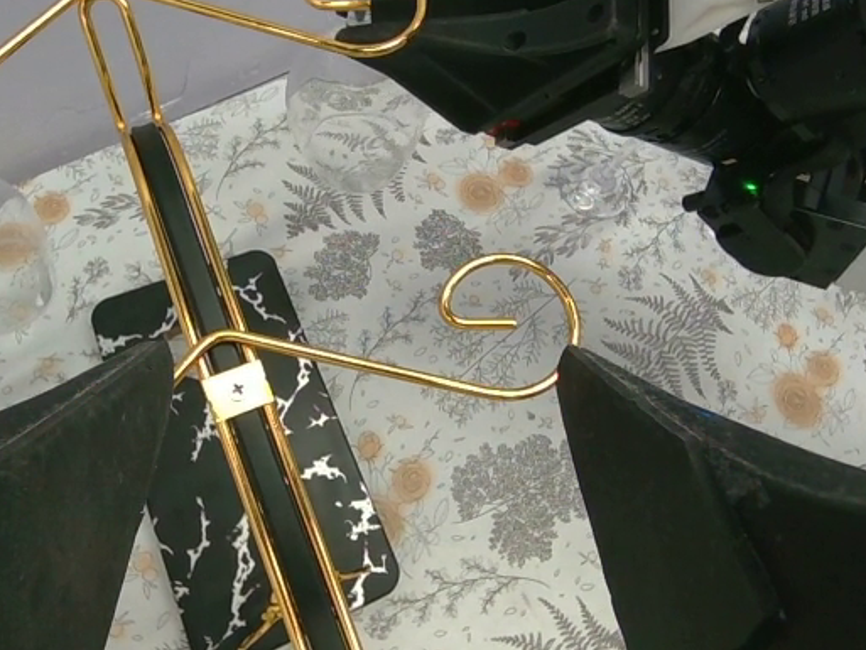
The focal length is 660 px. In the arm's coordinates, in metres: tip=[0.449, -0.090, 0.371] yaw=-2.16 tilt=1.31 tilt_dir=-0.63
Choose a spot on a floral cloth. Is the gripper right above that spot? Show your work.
Floral cloth: pixel (503, 596)
Going straight down, the gripper lands at: (304, 511)
Error right in the picture ~ 0.141 m
Error up in the picture ~ -0.055 m
Picture right, in the arm's axes = (cos(yaw), sin(yaw)) = (cos(-2.16), sin(-2.16)) = (-0.556, -0.831)
Picture up, in the arm's axes = (-sin(yaw), cos(yaw)) = (0.831, -0.556)
Move = error right * picture right + error up * picture up = 0.141 * (-0.556, -0.831) + (-0.055) * (0.831, -0.556) = (-0.124, -0.087) m
Target = tip + move = (0.449, -0.090) + (-0.124, -0.087) = (0.325, -0.177) m
Length of the move = sqrt((-0.124)**2 + (-0.087)**2) = 0.151 m
Lined up (within 0.02 m)? 0.151 >= 0.02, so no
